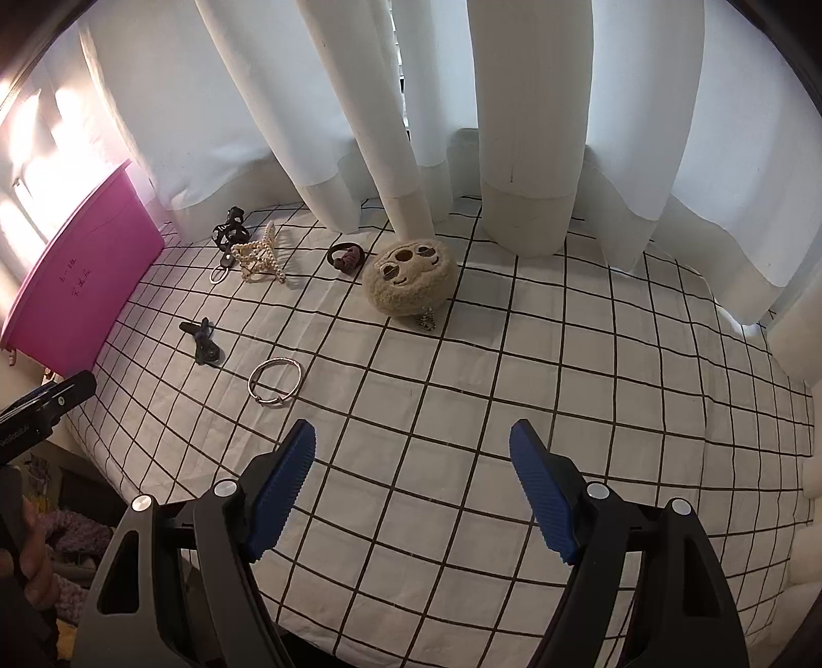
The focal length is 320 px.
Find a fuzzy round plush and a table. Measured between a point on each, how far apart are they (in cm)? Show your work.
Fuzzy round plush: at (407, 279), depth ≈ 22.7 cm
Table: at (512, 410), depth ≈ 20.7 cm
Offset across the image ≈ 11.8 cm
Depth offset = 22.7 − 20.7 = 2.0 cm
Total distance = √(offset across the image² + depth offset²) = √(11.8² + 2.0²) = 12.0 cm
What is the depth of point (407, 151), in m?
0.203
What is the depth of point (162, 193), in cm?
31.1
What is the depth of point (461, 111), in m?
0.245
